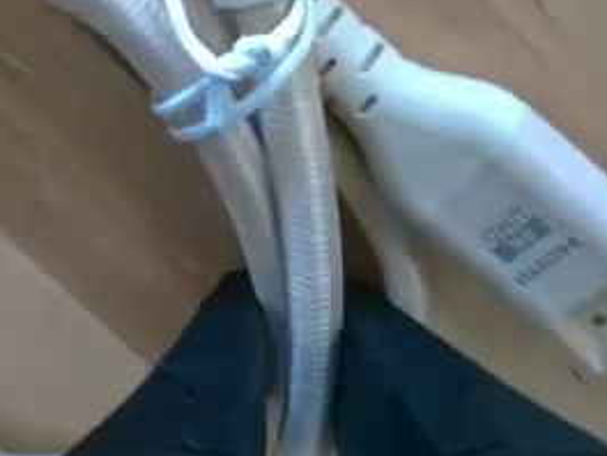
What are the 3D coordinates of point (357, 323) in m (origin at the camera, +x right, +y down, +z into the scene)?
(0.006, 0.011, 0.089)

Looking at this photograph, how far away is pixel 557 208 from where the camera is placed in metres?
0.087

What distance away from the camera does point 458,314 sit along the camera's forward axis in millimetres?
101

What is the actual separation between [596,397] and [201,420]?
0.194ft

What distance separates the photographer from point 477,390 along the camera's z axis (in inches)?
2.87

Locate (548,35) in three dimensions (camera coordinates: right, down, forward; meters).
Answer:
(0.026, -0.021, 0.081)

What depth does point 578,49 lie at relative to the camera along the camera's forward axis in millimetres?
81

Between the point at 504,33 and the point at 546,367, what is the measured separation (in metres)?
0.044

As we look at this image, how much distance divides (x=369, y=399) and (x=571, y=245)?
0.095 feet

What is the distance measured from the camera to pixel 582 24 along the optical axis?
0.261ft

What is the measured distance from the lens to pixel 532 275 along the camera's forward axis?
9.0cm

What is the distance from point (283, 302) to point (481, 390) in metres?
0.031

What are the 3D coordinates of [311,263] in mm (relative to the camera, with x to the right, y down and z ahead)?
(1, 4, 93)

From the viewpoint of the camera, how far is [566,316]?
9.2 cm

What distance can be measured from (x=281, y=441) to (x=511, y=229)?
0.043m

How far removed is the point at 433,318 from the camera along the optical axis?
0.104 m

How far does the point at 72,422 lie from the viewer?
0.123 metres

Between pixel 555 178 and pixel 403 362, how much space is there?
0.028 metres
